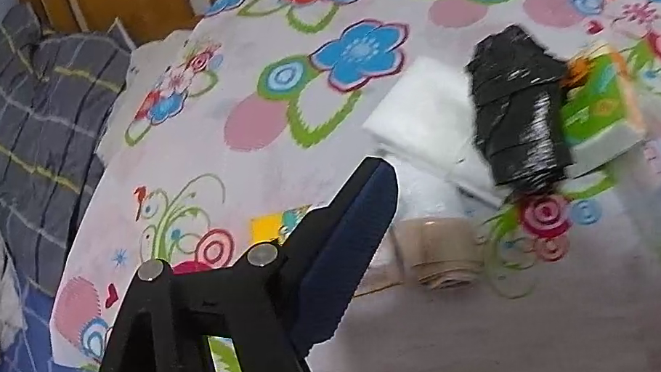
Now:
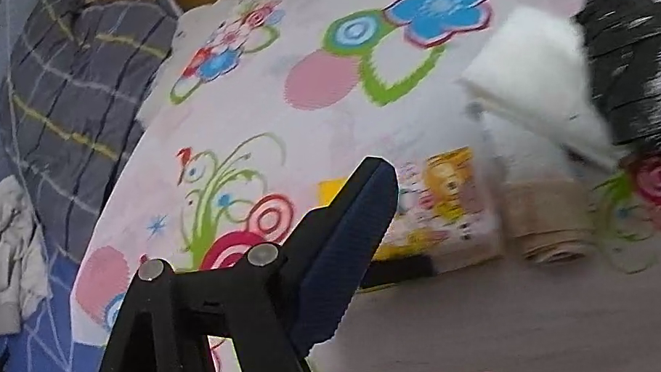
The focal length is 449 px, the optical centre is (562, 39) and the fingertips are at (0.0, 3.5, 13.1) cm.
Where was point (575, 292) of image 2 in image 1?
[463, 314]
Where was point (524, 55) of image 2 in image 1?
[419, 105]
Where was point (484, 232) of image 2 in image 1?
[385, 262]
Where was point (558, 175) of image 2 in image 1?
[450, 212]
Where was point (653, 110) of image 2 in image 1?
[528, 155]
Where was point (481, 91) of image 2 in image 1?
[381, 138]
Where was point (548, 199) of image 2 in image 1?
[439, 233]
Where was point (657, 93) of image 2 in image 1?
[531, 139]
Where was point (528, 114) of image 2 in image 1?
[422, 158]
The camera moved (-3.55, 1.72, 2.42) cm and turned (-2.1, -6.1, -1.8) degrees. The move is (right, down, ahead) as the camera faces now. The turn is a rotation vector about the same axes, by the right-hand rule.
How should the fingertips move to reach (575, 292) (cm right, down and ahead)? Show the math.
Same point in image 1: (463, 314)
Lens distortion: too large to triangulate
Estimated depth ≈ 16.2 cm
Right of the camera ≈ 0.6 cm
Down from the camera ≈ 10.3 cm
Offset = (right, down, depth) − fingertips = (0.6, 10.3, 16.2) − (0.0, 3.5, 13.1) = (0.6, 6.8, 3.1) cm
Would closing now pinch that exact spot? no
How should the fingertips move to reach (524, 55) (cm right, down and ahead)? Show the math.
Same point in image 1: (419, 105)
Lens distortion: too large to triangulate
Estimated depth ≈ 22.0 cm
Right of the camera = (x − centre x) × depth / focal length = (524 − 562) × 22.0 / 449 = -1.9 cm
Down from the camera = (y − centre y) × depth / focal length = (55 − 39) × 22.0 / 449 = 0.8 cm
Offset = (right, down, depth) − fingertips = (-1.9, 0.8, 22.0) − (0.0, 3.5, 13.1) = (-1.9, -2.7, 8.9) cm
Would closing now pinch that exact spot? no
